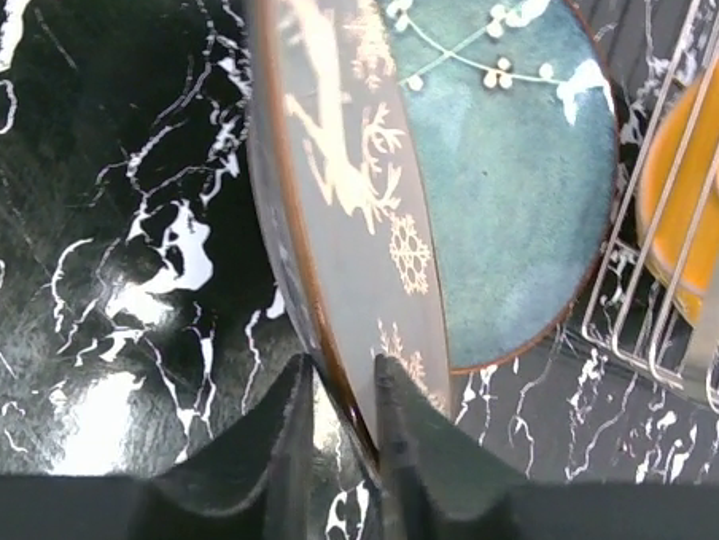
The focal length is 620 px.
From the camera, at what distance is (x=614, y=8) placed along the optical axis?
38.9 cm

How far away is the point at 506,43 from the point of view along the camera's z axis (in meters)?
0.332

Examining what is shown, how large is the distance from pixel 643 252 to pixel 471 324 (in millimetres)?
109

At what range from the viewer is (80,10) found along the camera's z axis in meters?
0.241

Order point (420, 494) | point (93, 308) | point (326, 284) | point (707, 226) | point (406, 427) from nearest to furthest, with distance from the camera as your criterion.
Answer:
point (420, 494) → point (406, 427) → point (326, 284) → point (93, 308) → point (707, 226)

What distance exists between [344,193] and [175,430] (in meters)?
0.191

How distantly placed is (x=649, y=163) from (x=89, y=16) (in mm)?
311

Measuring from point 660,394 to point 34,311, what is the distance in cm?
43.7

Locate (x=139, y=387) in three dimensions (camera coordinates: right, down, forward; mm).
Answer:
(-98, 52, 273)

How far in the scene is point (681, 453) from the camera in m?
0.504

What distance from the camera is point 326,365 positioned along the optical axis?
0.422 feet

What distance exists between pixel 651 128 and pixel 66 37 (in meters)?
0.328

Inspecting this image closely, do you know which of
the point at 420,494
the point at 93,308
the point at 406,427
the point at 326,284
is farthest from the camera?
the point at 93,308

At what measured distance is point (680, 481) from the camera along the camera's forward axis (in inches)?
20.03

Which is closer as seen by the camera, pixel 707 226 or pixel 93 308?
pixel 93 308

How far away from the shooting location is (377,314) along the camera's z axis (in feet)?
0.499

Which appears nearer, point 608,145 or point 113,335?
point 113,335

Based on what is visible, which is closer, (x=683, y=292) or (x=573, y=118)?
(x=683, y=292)

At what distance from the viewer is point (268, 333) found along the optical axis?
30.1 centimetres

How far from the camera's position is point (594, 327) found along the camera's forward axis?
0.423m

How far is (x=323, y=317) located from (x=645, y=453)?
1.451 feet

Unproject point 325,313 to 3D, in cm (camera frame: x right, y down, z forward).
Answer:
(-0.7, 0.9, 12.5)

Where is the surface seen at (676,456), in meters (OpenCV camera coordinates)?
(0.260, 0.152, 0.500)
